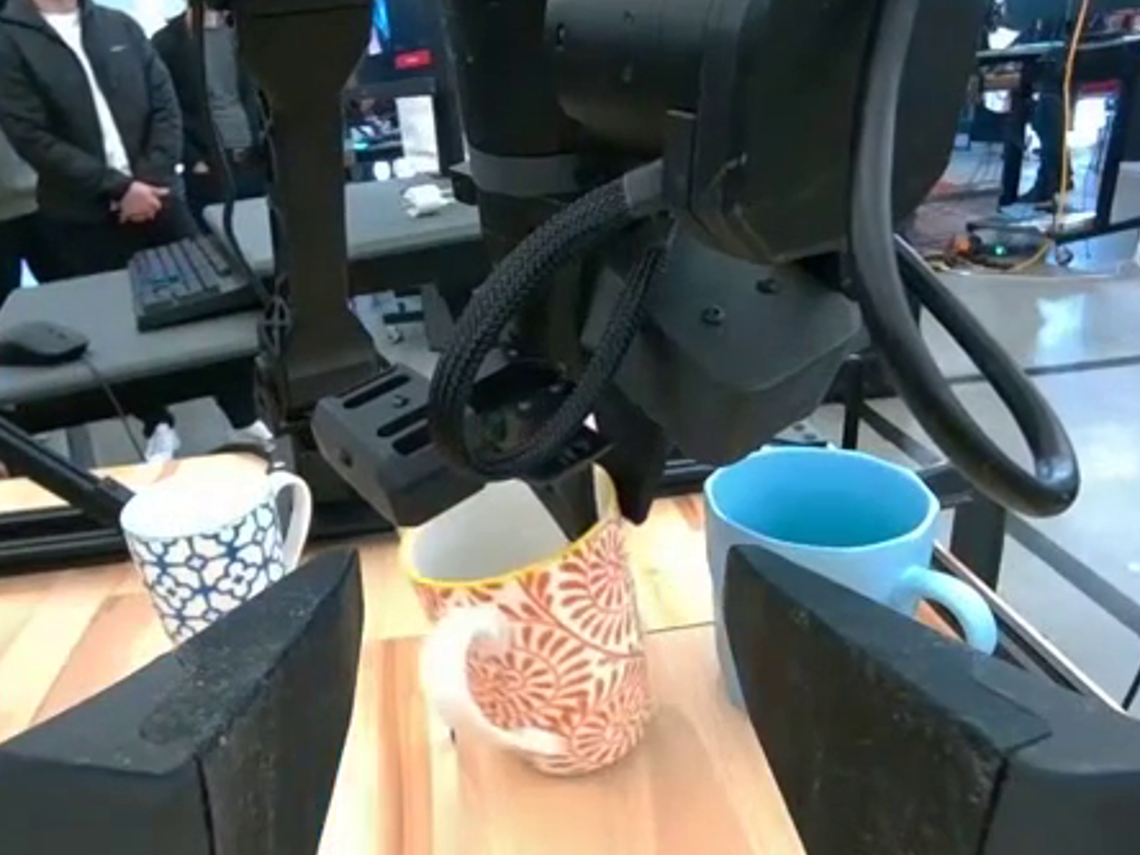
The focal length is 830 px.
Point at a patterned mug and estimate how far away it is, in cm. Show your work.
Pixel: (535, 650)
Endpoints: (424, 646), (637, 612)
Apparent size = sqrt((637 - 424)^2 + (646 - 612)^2) = 216 px
Actual size ≈ 8.5 cm
Distance from the camera = focal length * actual size / apparent size = 830 * 8.5 / 216 = 32.7 cm
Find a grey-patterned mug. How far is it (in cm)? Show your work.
Pixel: (214, 548)
Endpoints: (143, 574), (312, 499)
Apparent size = sqrt((312 - 143)^2 + (574 - 499)^2) = 185 px
Actual size ≈ 10.8 cm
Distance from the camera = focal length * actual size / apparent size = 830 * 10.8 / 185 = 48.5 cm
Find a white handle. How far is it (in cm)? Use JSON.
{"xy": [283, 478], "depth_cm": 49.5}
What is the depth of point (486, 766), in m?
0.348
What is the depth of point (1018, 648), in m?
0.415
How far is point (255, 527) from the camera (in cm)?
45.8
